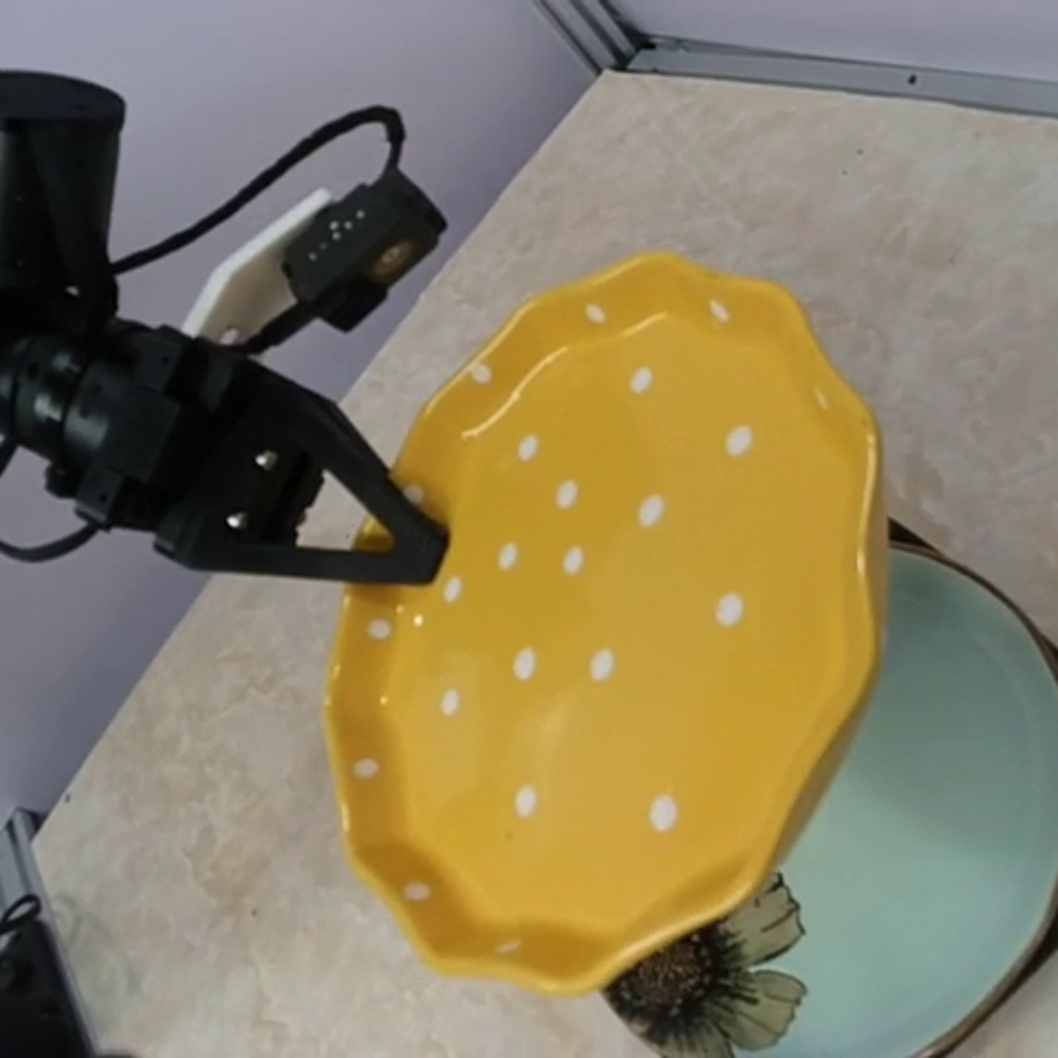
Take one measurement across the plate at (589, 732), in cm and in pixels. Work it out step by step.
Actual span ≈ 18.4 cm
Edges: (480, 974), (748, 281)
Span in the image = √((748 - 480)² + (974 - 281)²) = 743 px
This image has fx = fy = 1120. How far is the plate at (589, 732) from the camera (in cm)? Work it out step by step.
Depth = focal length × actual span / span in the image = 1120 × 18.4 / 743 = 27.7 cm
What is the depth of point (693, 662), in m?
0.270
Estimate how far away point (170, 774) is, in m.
0.669
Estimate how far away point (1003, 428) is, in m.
0.445
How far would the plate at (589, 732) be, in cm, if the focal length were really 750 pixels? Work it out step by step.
Depth = focal length × actual span / span in the image = 750 × 18.4 / 743 = 18.6 cm
